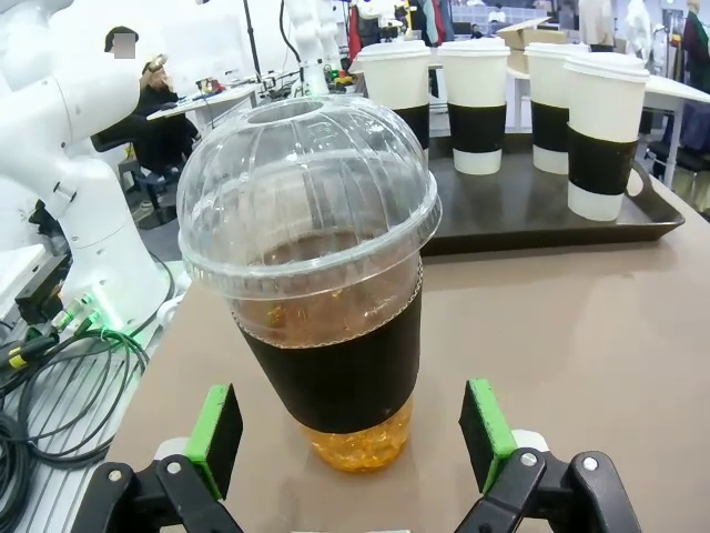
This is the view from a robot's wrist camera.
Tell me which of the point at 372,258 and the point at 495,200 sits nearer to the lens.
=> For the point at 372,258 versus the point at 495,200, closer to the camera is the point at 372,258.
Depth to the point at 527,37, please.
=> The camera is separated from the point at 527,37 by 121.8cm.
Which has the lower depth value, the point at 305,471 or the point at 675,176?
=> Between the point at 305,471 and the point at 675,176, the lens is nearest to the point at 305,471.
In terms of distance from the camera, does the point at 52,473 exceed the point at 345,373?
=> Yes
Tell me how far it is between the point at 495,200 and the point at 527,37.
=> Going straight from the point at 495,200 to the point at 527,37 covers 122.7cm.
